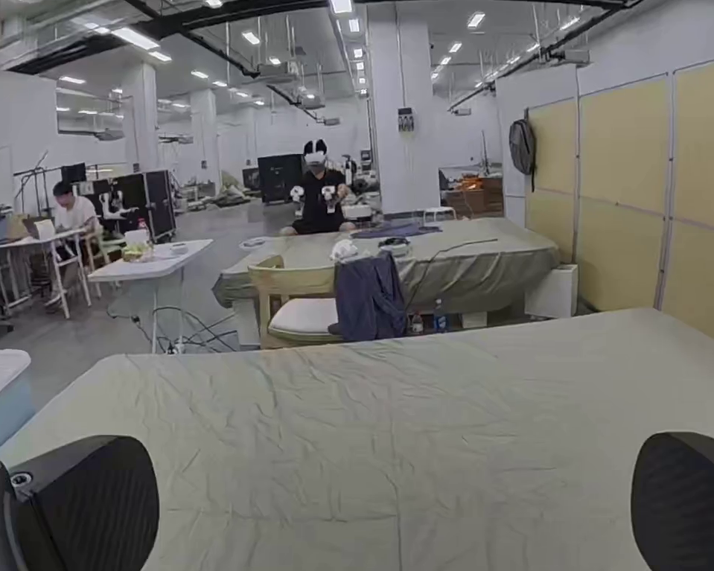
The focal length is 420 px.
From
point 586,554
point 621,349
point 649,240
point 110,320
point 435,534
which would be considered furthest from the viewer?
point 110,320

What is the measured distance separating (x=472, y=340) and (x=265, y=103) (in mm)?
8422

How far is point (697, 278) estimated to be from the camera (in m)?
1.375

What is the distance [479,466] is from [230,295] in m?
2.011

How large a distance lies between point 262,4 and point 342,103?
3146 mm

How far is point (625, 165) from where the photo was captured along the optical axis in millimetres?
1852

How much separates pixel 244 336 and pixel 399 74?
5.487 meters

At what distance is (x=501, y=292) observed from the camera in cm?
233.1

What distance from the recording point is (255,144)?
8.545 metres

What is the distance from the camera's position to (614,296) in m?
2.090

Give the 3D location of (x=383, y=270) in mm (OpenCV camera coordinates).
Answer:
(97, -53, 1535)

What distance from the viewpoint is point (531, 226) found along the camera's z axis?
3.342 metres

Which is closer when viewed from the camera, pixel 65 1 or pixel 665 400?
pixel 665 400

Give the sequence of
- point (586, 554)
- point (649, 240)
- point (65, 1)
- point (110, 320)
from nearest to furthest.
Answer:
point (586, 554)
point (649, 240)
point (110, 320)
point (65, 1)

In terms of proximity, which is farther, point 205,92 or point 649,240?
point 205,92

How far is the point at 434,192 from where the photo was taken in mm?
6876

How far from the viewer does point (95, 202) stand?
5878mm

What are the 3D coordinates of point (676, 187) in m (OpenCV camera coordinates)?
(1.400, -0.394, 1.462)

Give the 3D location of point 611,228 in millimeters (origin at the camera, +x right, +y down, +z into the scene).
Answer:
(1432, -295, 2076)

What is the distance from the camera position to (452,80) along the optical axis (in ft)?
26.245

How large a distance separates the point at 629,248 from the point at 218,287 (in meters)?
2.333

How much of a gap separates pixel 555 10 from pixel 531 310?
825.9cm

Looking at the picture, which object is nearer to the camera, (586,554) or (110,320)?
(586,554)
